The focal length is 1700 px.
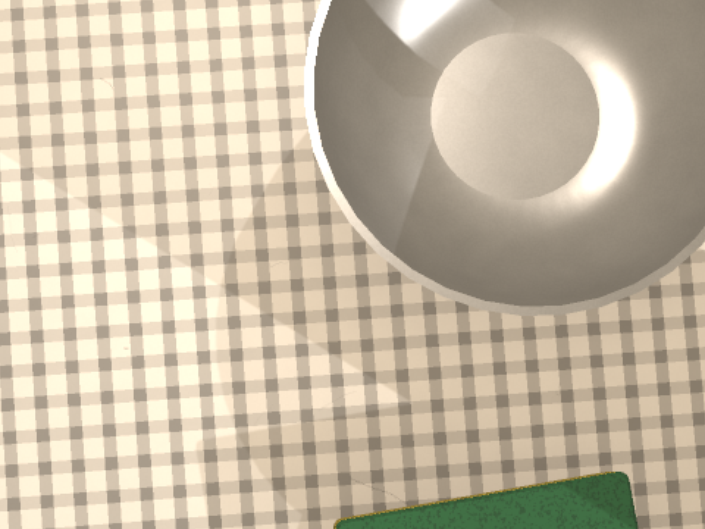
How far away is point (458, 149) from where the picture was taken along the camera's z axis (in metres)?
0.588

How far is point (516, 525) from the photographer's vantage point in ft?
1.801

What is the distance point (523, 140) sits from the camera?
589 millimetres

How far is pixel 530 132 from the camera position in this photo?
590 mm

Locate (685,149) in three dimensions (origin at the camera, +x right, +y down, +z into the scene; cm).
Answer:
(11.2, -3.9, 57.5)

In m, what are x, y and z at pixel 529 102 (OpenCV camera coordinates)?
(0.061, -0.056, 0.591)

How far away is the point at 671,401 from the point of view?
23.00 inches

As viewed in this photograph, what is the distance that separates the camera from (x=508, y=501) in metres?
0.550

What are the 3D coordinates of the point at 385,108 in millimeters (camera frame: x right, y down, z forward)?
(11, -53, 584)

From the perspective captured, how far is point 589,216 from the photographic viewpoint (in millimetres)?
583

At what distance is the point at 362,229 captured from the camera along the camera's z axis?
1.770 feet

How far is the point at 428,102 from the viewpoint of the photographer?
1.934ft
